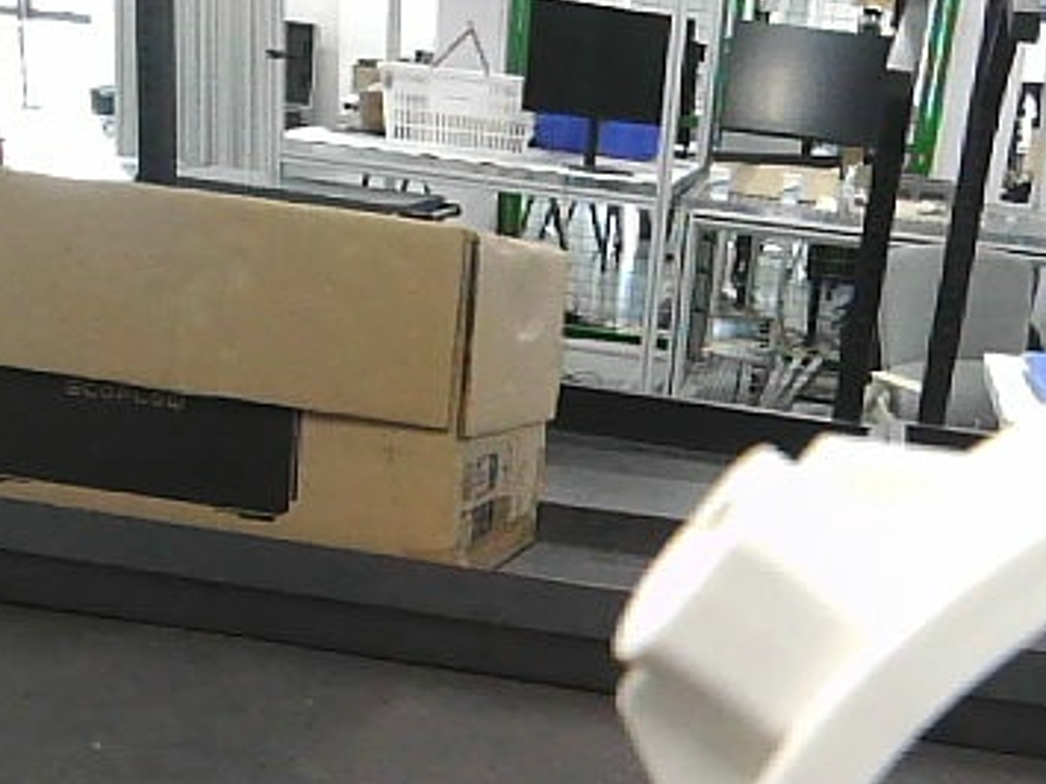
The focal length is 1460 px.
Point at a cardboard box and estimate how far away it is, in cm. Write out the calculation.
Position in the image: (366, 361)
Edge pixels: (144, 515), (190, 191)
Span in pixels = √((190 − 144)² + (515 − 191)²) = 327 px
True span ≈ 21.7 cm
Depth = focal length × true span ÷ span in pixels = 1460 × 21.7 ÷ 327 = 96.9 cm
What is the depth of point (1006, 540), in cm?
8.3
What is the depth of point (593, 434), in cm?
177.1
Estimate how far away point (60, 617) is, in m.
1.001
